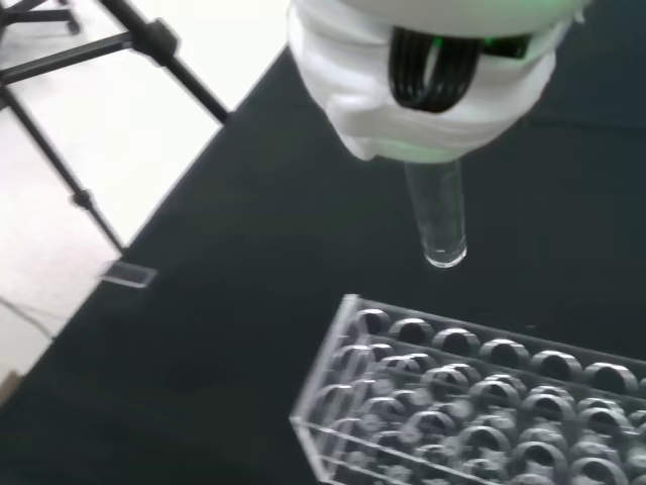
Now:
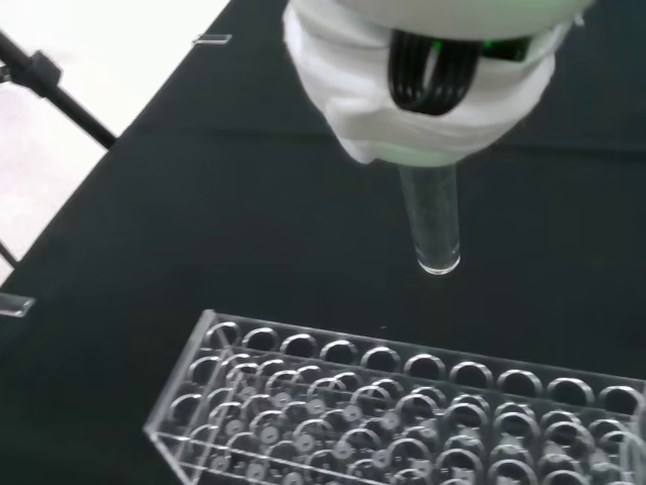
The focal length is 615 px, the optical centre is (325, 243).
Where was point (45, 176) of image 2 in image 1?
[139, 150]
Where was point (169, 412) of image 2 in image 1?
[314, 402]
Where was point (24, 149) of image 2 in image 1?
[119, 123]
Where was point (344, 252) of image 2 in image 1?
[488, 240]
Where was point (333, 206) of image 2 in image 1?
[472, 190]
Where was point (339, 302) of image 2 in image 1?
[486, 296]
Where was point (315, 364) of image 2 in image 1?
[465, 362]
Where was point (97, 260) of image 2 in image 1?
[221, 234]
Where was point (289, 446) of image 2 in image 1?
[440, 451]
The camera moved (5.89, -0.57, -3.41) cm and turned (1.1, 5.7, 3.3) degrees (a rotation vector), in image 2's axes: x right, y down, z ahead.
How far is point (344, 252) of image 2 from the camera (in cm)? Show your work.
Same point in image 1: (488, 240)
Lens distortion: small
Without the rotation = (488, 240) rotated by (-1.1, -5.7, -3.3) degrees = (424, 244)
Parallax in x = 424 − 344 = 80 px
Pixels from centre = 424 − 325 = 99 px
Depth = (focal length × move right − pixels from centre × move ahead) ÷ parallax = (615 × 5.89 − 99 × (-3.41)) ÷ 80 = (3622.35 − (-337.59)) ÷ 80 = 3959.94 ÷ 80 = 49.5 cm
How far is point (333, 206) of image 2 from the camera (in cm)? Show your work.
Same point in image 1: (472, 190)
Lens distortion: small
Without the rotation = (472, 190) rotated by (-1.1, -5.7, -3.3) degrees = (406, 196)
Parallax in x = 406 − 333 = 73 px
Pixels from centre = 406 − 325 = 81 px
Depth = (focal length × move right − pixels from centre × move ahead) ÷ parallax = (615 × 5.89 − 81 × (-3.41)) ÷ 73 = (3622.35 − (-276.21)) ÷ 73 = 3898.56 ÷ 73 = 53.4 cm
